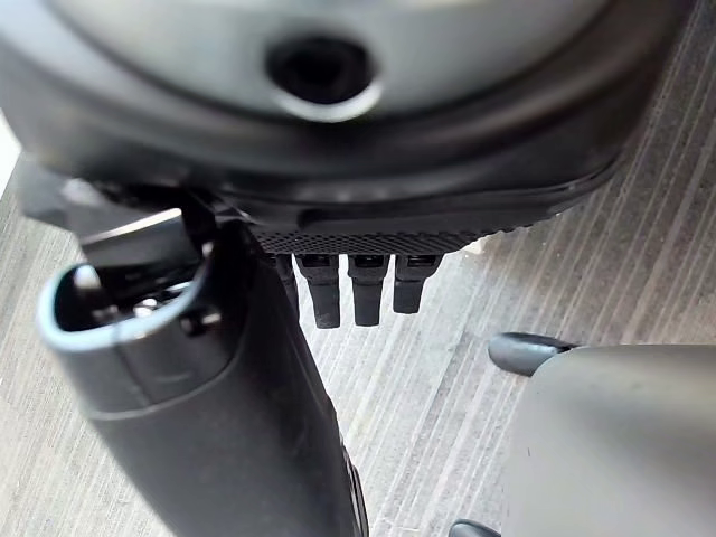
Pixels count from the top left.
The depth of the spot at pixel column 499, row 219 is 3.0 inches.
In camera coordinates, the spot at pixel column 628, row 218 has a depth of 21.0 inches.
Of the two, the spot at pixel column 286, row 224 and the spot at pixel column 429, row 457, the one nearest the camera is the spot at pixel column 286, row 224.
In camera coordinates, the spot at pixel column 323, row 241 has a depth of 3.7 inches.
Taking depth into account, the spot at pixel column 628, row 218 and the spot at pixel column 323, row 241 are 24.7 inches apart.
Looking at the spot at pixel column 433, row 207 and the spot at pixel column 489, row 301, the one further back is the spot at pixel column 489, row 301.
The straight-line distance between the spot at pixel column 433, row 207 and the spot at pixel column 429, row 457 is 22.7 inches.
